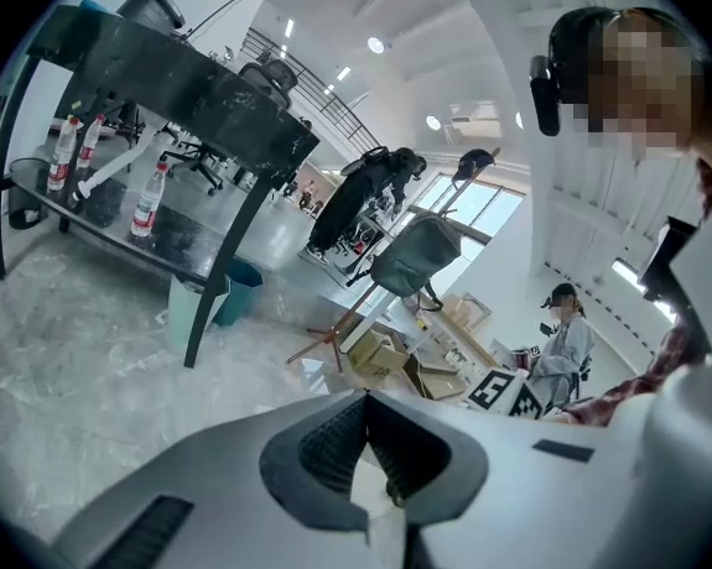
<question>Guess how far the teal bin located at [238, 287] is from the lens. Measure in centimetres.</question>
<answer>74.6 centimetres.</answer>
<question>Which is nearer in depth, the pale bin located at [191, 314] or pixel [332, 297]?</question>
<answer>The pale bin located at [191, 314].</answer>
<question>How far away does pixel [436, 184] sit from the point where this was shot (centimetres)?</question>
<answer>587.6 centimetres.</answer>
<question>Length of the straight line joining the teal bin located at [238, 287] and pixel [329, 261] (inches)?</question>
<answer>65.7 inches.</answer>
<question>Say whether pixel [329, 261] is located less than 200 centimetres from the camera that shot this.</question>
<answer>No.</answer>
